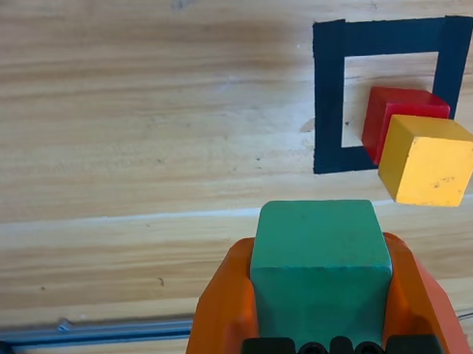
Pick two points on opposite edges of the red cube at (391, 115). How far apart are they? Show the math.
Physical size ≈ 5.0 cm
Opposite edges: (363, 134), (427, 91)
Size in the image = √((427 − 363)² + (134 − 91)²) = 77 px
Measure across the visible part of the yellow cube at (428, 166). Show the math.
Physical size ≈ 5.2 cm
Opposite edges: (424, 205), (433, 118)
Size in the image = √((433 − 424)² + (205 − 118)²) = 87 px
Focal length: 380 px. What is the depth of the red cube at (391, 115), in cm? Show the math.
Distance = focal length × physical size / size in the image = 380 × 5.0 / 77 = 24.7 cm
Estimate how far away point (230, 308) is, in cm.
10.1
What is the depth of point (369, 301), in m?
0.116
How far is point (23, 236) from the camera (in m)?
0.304
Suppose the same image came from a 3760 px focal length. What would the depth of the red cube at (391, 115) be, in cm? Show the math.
Distance = focal length × physical size / size in the image = 3760 × 5.0 / 77 = 244.2 cm
